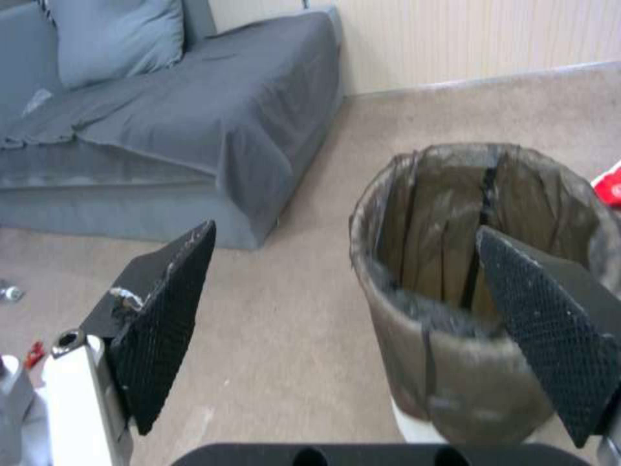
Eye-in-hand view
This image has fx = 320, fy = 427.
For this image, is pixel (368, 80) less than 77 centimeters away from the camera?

No.

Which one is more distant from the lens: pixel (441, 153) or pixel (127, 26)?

pixel (127, 26)

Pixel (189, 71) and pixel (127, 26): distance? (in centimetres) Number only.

40

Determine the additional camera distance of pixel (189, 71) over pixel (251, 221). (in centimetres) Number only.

20

